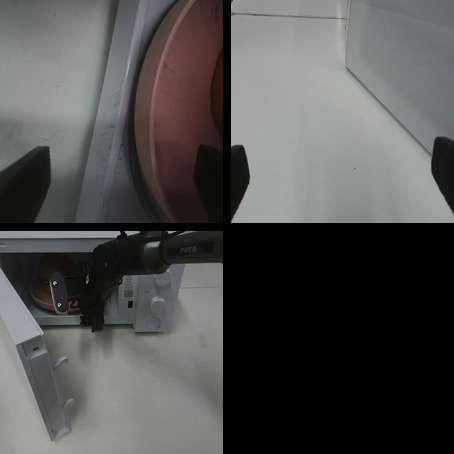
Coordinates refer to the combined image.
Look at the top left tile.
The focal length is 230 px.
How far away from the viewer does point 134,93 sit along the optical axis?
0.157m

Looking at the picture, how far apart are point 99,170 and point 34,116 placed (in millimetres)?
62

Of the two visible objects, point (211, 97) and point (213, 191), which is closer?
point (213, 191)

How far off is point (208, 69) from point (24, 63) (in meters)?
0.153

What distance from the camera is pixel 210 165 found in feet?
0.337

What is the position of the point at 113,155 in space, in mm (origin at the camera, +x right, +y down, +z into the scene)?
(2, 29, 155)

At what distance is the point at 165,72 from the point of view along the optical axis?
0.173 metres

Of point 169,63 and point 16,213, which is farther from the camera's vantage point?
point 169,63

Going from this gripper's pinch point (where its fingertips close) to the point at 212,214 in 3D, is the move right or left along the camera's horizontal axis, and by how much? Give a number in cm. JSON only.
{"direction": "right", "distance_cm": 3.9}

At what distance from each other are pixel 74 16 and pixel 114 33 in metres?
0.035

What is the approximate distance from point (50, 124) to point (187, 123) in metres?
0.113

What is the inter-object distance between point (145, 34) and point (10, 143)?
119 millimetres

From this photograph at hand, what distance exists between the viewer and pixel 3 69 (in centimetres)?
15.8

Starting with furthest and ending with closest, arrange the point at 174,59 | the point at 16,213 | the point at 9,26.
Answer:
the point at 174,59
the point at 9,26
the point at 16,213

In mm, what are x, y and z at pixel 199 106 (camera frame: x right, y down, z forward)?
(79, -4, 205)

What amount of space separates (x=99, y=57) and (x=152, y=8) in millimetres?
60

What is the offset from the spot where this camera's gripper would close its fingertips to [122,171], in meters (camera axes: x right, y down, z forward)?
(0.001, 0.015, 0.040)

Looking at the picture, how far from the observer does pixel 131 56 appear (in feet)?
0.498

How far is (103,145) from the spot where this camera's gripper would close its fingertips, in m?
0.041

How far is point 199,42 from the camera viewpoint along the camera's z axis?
0.616 feet

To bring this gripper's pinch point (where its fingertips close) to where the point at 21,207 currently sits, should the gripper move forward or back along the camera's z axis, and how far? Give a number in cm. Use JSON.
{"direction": "back", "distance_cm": 2.9}

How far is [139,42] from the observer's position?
0.154m

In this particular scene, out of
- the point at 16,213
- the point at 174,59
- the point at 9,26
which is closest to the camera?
the point at 16,213

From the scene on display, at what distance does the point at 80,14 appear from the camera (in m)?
0.181

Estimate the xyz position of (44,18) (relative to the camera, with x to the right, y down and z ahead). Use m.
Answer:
(-0.047, -0.067, 0.167)

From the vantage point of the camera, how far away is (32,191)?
3.98 inches

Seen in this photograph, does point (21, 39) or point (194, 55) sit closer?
point (21, 39)
